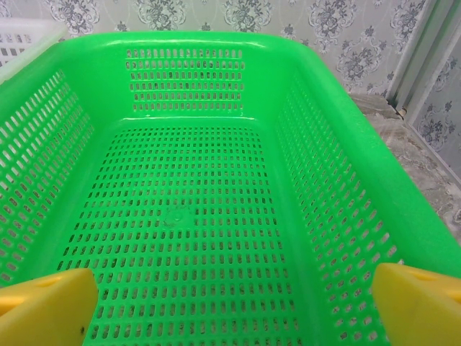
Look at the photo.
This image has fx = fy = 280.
[INFO] distance from fingertips to the white basket at <24, 37>: 13.1 inches
[INFO] the green basket at <202, 169> sideways distance from gripper: Left 1.1 inches
[INFO] the green basket at <202, 169> depth along approach from the jaw tips: 7.4 inches
